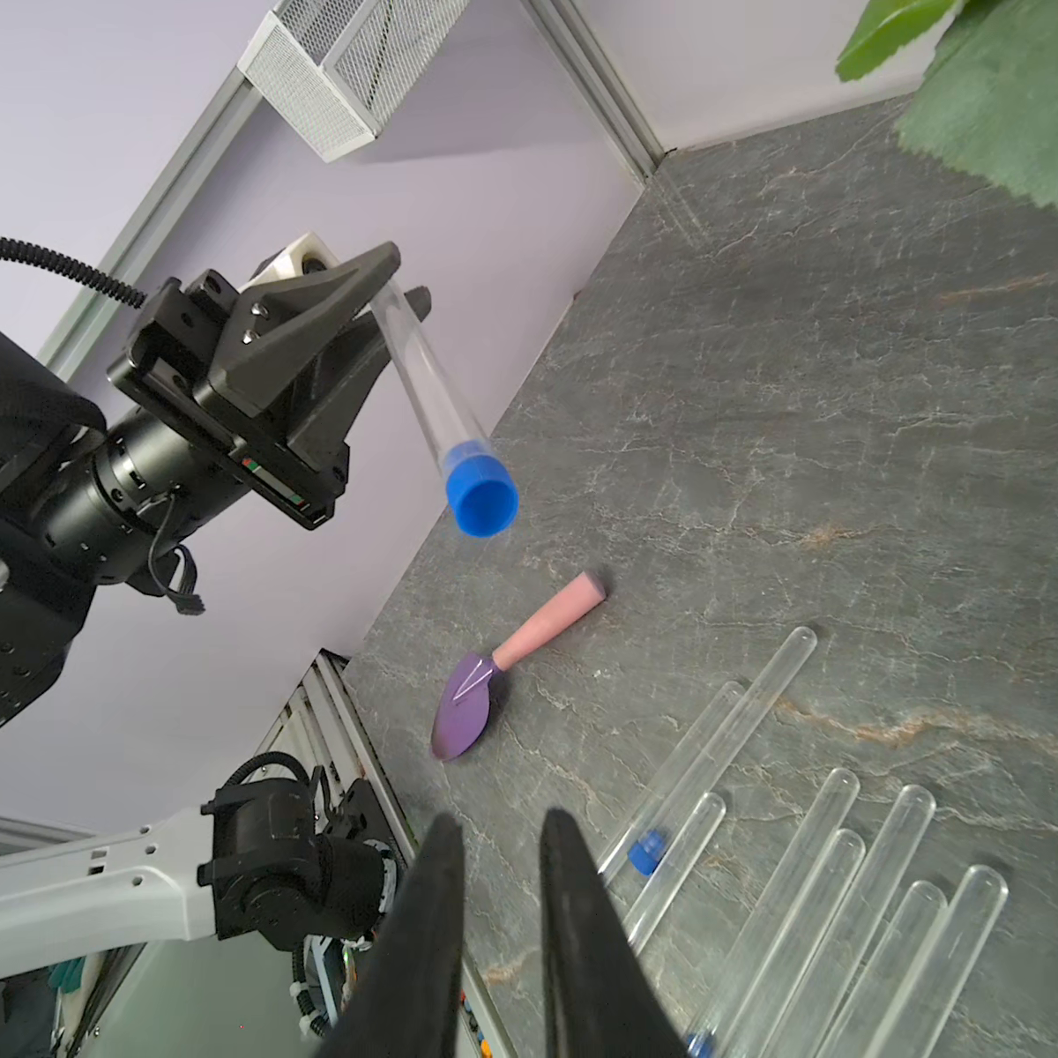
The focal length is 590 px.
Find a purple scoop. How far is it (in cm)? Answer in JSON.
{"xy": [465, 711], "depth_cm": 48.4}
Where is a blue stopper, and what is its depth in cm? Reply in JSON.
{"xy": [482, 494], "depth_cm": 12.9}
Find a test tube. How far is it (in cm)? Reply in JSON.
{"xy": [699, 828], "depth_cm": 32.9}
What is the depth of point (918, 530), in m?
0.326
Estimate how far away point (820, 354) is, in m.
0.425
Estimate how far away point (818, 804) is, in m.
0.294
